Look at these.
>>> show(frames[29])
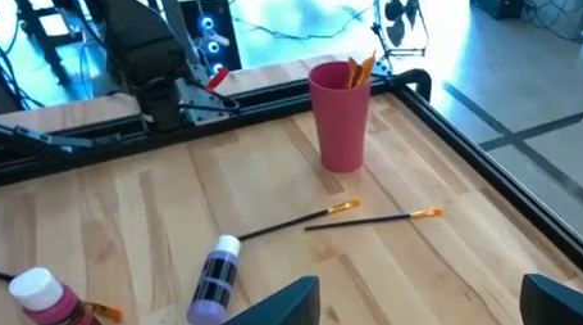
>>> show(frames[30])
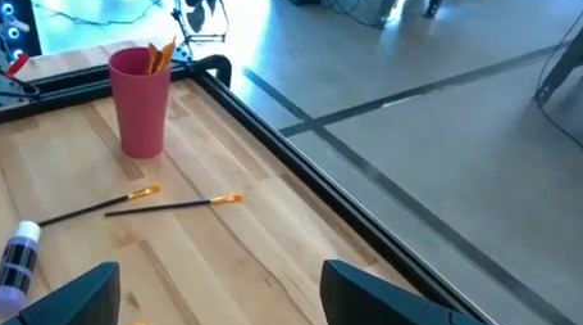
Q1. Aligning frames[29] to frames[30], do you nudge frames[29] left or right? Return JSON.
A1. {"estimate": "left"}

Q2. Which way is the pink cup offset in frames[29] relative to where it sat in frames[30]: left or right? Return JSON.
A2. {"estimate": "right"}

